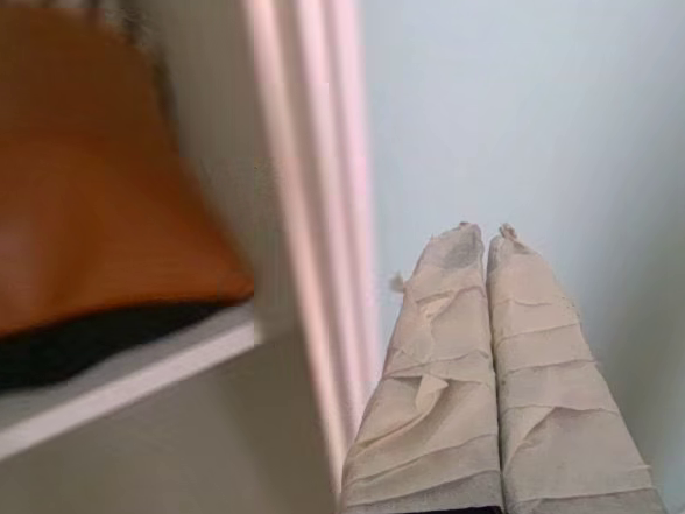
Which would the camera see as farther away: pixel [134, 283] or pixel [129, 476]?
=> pixel [129, 476]
Work out which of pixel [468, 152] and pixel [383, 0] is closer to the camera.
=> pixel [383, 0]
If you stretched a string from pixel [383, 0] straight to pixel [468, 152], how long would it be?
=> 6.3 cm
Let me check the distance from pixel [416, 74] to pixel [134, 283].
=> 16.8 cm
Estimate the distance from the camera to pixel [647, 82].
=> 25.6 cm
Which one is deeper in the image, pixel [416, 74] or pixel [23, 115]?
=> pixel [23, 115]
Checking: how far is pixel [129, 476] from pixel [23, 115]?
=> 58.6 cm
